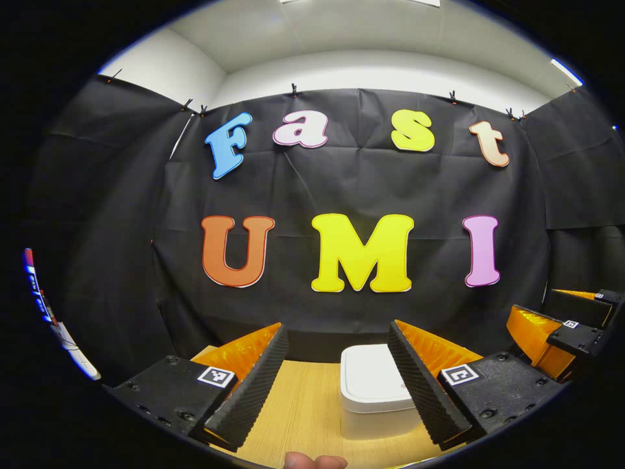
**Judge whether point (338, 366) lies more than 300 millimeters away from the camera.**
yep

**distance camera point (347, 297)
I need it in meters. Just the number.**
0.582

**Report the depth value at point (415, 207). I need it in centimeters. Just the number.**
59.6

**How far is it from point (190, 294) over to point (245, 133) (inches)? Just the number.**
29.5

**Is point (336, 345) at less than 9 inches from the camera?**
nope

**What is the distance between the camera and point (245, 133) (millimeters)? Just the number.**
749

